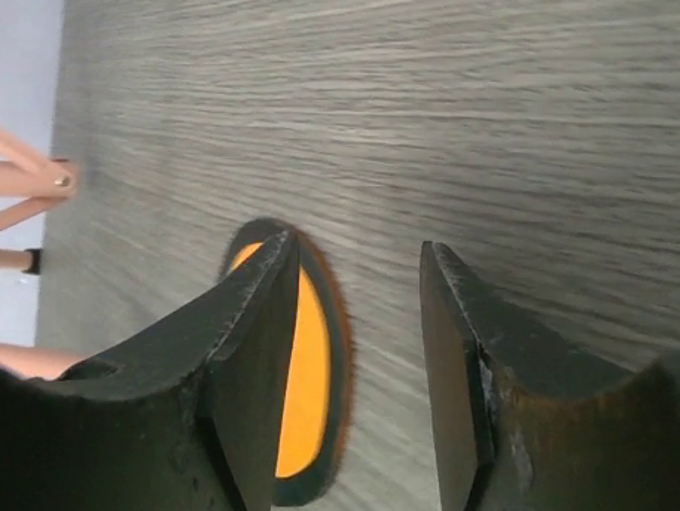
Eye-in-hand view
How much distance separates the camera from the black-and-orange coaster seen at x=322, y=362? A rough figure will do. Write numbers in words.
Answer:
nineteen centimetres
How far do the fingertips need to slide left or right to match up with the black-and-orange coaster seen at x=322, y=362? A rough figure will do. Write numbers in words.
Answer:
one centimetre left
